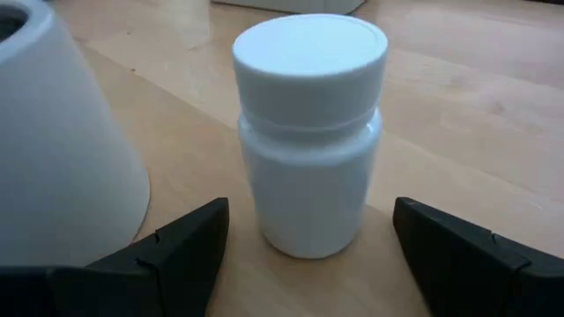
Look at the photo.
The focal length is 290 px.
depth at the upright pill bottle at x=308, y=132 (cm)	5.9
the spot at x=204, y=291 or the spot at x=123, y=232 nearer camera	spot at x=204, y=291
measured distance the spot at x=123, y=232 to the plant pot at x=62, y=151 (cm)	4.0
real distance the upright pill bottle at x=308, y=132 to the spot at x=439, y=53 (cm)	18.7
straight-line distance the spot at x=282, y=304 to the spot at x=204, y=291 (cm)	2.5
